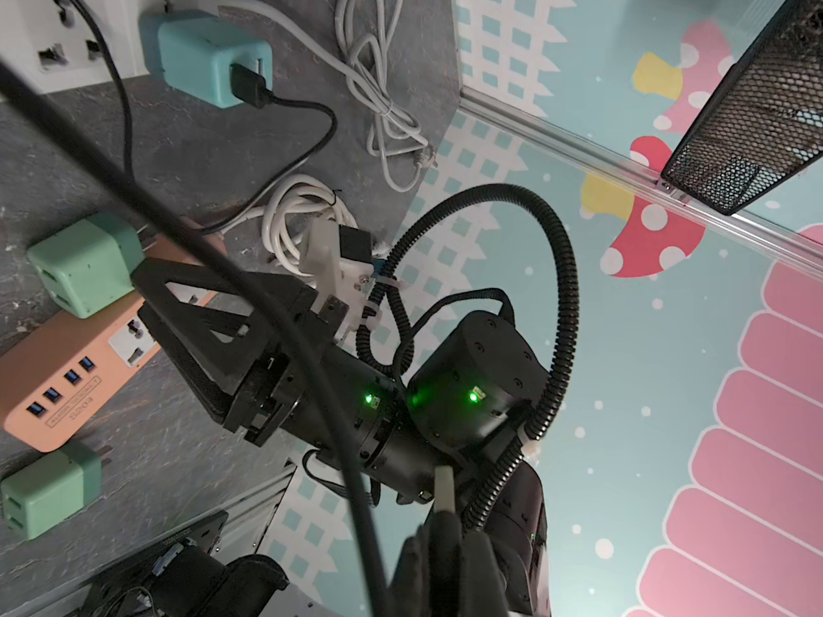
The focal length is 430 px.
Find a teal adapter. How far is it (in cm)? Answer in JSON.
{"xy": [193, 44], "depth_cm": 20.0}
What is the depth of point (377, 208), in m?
0.65
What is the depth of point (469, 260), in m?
0.83
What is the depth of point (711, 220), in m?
0.78
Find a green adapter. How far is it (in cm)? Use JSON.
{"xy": [51, 489], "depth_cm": 28.0}
